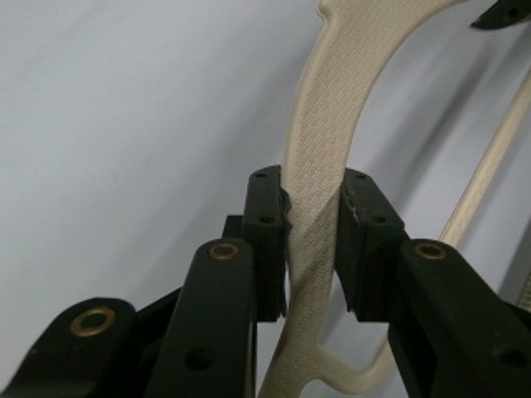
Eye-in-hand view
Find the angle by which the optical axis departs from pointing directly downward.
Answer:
15°
